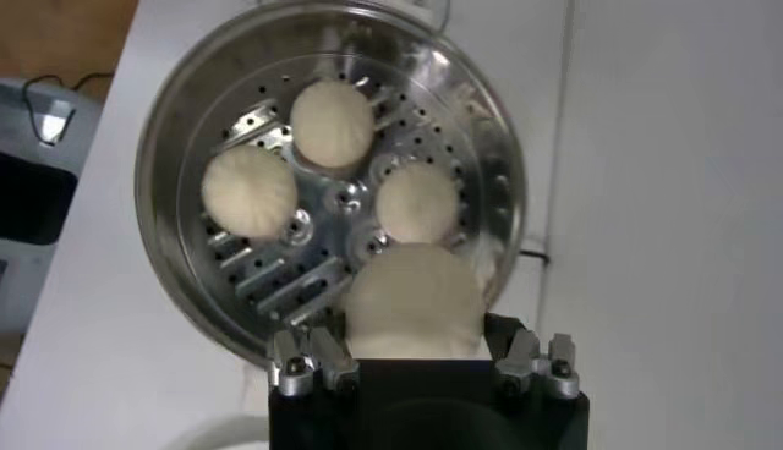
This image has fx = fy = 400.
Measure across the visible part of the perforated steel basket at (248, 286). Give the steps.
True size ≈ 28.7 cm
Edge pixels: (138, 217), (508, 121)
Size in pixels = √((508 - 138)² + (217 - 121)²) = 382 px
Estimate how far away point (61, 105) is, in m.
0.966
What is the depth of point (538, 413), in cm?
14.1
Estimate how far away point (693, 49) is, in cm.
40.3
